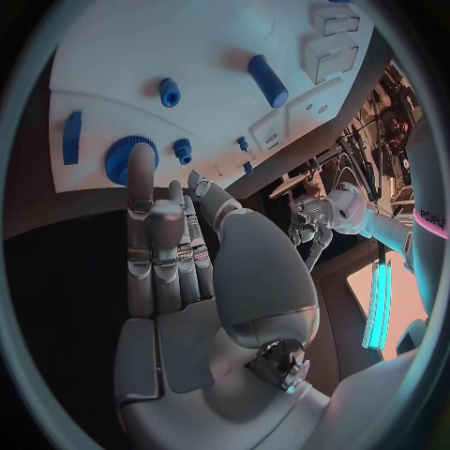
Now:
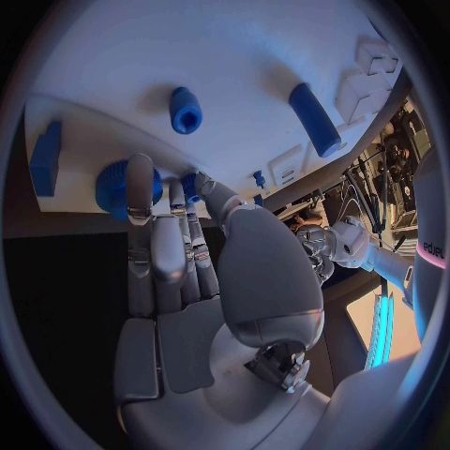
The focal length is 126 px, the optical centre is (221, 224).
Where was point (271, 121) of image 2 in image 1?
[240, 90]
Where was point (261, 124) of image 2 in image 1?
[231, 93]
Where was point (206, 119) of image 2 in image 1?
[185, 95]
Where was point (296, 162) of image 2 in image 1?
[276, 126]
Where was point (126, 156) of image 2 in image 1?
[129, 132]
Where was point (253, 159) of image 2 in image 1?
[234, 126]
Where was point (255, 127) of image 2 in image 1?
[227, 97]
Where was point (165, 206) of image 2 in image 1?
[162, 175]
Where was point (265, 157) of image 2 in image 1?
[244, 122]
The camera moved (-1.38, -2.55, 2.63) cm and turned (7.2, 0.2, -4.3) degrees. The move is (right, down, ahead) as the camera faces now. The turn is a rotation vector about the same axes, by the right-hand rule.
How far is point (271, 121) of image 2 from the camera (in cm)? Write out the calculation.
Match in image 1: (240, 90)
Lens distortion: too large to triangulate
Depth by eye ≈ 8.2 cm
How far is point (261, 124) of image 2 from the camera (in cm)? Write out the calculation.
Match in image 1: (231, 93)
Lens distortion: too large to triangulate
Depth by eye ≈ 8.2 cm
